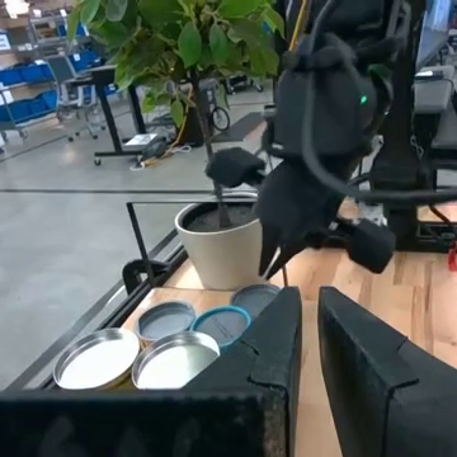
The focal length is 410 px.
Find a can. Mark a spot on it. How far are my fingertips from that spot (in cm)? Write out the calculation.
Where the fingertips would meet: pixel (309, 304), depth ≈ 11.0 cm
Can: pixel (179, 356), depth ≈ 32.9 cm
Forward = object depth - fingertip depth = 32.9 - 11.0 = 21.9 cm
Right of the fingertips ≈ -8.4 cm
Down from the fingertips ≈ 8.0 cm
Total distance = sqrt(forward^2 + right^2 + down^2) = sqrt(21.9^2 + (-8.4)^2 + 8.0^2) = 24.8 cm
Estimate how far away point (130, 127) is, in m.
5.478
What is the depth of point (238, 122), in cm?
504.4
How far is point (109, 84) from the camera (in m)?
4.823
